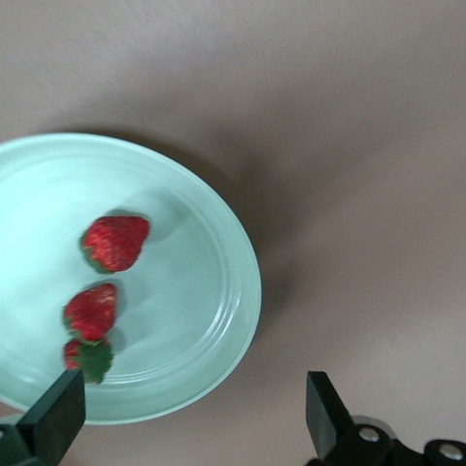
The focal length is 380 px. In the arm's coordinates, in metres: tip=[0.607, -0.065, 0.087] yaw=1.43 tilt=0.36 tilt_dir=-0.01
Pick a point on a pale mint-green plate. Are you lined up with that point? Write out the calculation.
Pale mint-green plate: at (198, 243)
Going straight down, the gripper lands at: (197, 279)
Error right in the image: about 0.003 m
Error up in the image: about 0.025 m
Image right, in the arm's axes = (cos(yaw), sin(yaw)) = (cos(1.43), sin(1.43)) = (0.140, 0.990)
Image up, in the arm's axes = (-sin(yaw), cos(yaw)) = (-0.990, 0.140)
Move = error right * image right + error up * image up = 0.003 * (0.140, 0.990) + 0.025 * (-0.990, 0.140) = (-0.024, 0.006) m
Goal = tip + move = (0.607, -0.065) + (-0.024, 0.006) = (0.583, -0.059) m
Length of the move = sqrt((-0.024)^2 + 0.006^2) = 0.025 m
Lined up (within 0.02 m)? 0.025 >= 0.02, so no
